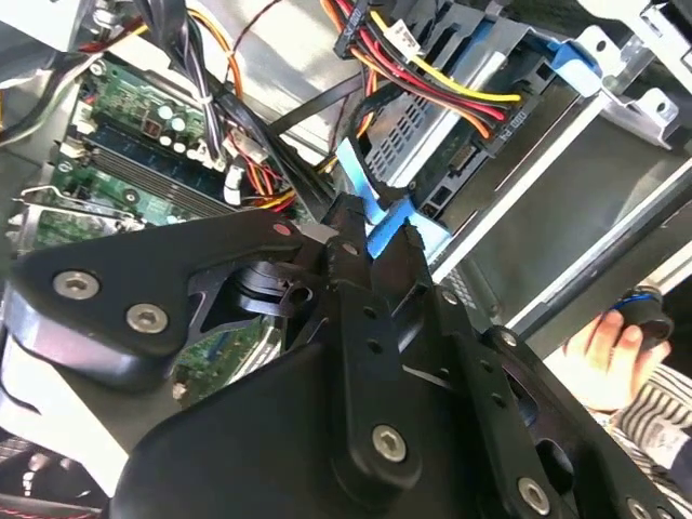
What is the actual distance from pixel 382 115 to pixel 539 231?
10.5 centimetres

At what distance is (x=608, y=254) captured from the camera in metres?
0.17

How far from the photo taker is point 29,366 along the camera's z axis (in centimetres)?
6.5

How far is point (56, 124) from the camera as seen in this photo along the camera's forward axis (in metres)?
0.27

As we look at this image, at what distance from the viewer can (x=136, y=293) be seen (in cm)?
7.2

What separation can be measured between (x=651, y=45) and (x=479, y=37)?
6.3cm

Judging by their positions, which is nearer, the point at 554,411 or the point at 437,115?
the point at 554,411

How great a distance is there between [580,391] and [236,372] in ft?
1.16

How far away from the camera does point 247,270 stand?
101mm

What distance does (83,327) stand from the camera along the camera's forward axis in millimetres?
62

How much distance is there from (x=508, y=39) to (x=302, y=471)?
15.2 cm

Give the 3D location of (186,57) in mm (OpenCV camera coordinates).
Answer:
(-73, -93, 198)

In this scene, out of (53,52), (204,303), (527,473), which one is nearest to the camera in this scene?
(527,473)

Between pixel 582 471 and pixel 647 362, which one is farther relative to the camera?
pixel 647 362

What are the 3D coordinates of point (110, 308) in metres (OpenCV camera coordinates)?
(-0.036, 0.008, 0.067)

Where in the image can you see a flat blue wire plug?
(384, 222)

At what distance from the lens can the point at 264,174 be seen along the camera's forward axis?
0.25m

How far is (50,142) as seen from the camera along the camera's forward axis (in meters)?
0.28
